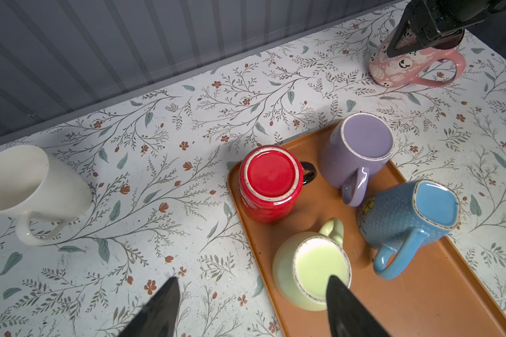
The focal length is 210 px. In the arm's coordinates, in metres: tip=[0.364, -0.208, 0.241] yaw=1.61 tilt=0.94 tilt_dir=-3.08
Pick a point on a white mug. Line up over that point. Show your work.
White mug: at (26, 186)
Spot straight below the gripper: (254, 285)
Offset right in the picture ≈ -0.322 m
Offset up in the picture ≈ 0.119 m
Picture right, in the arm's axes = (cos(yaw), sin(yaw)) = (cos(1.61), sin(1.61)) = (-0.039, 0.999)
Picture up, in the arm's axes = (-sin(yaw), cos(yaw)) = (-0.999, -0.039)
Move = offset right × picture right + offset up × picture up = -0.322 × (-0.039, 0.999) + 0.119 × (-0.999, -0.039) = (-0.106, -0.326) m
Goal = tip + move = (0.364, -0.208) + (-0.106, -0.326) = (0.258, -0.534) m
Length of the move = √((-0.106)² + (-0.326)²) = 0.343 m
Already lined up (within 0.02 m)? 0.343 ≥ 0.02, so no
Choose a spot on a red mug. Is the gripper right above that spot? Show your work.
Red mug: at (272, 177)
Spot straight below the gripper: (254, 285)
Offset right in the picture ≈ 0.023 m
Offset up in the picture ≈ 0.113 m
Picture right, in the arm's axes = (cos(yaw), sin(yaw)) = (cos(1.61), sin(1.61)) = (-0.039, 0.999)
Picture up, in the arm's axes = (-sin(yaw), cos(yaw)) = (-0.999, -0.039)
Move = offset right × picture right + offset up × picture up = 0.023 × (-0.039, 0.999) + 0.113 × (-0.999, -0.039) = (-0.114, 0.019) m
Goal = tip + move = (0.364, -0.208) + (-0.114, 0.019) = (0.250, -0.189) m
Length of the move = √((-0.114)² + 0.019²) = 0.116 m
Lined up (within 0.02 m)? 0.116 ≥ 0.02, so no
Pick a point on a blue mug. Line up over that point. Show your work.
Blue mug: at (410, 215)
Spot straight below the gripper: (254, 285)
Offset right in the picture ≈ 0.174 m
Offset up in the picture ≈ 0.064 m
Picture right, in the arm's axes = (cos(yaw), sin(yaw)) = (cos(1.61), sin(1.61)) = (-0.039, 0.999)
Picture up, in the arm's axes = (-sin(yaw), cos(yaw)) = (-0.999, -0.039)
Move = offset right × picture right + offset up × picture up = 0.174 × (-0.039, 0.999) + 0.064 × (-0.999, -0.039) = (-0.071, 0.171) m
Goal = tip + move = (0.364, -0.208) + (-0.071, 0.171) = (0.293, -0.037) m
Length of the move = √((-0.071)² + 0.171²) = 0.185 m
Already lined up (within 0.02 m)? 0.185 ≥ 0.02, so no
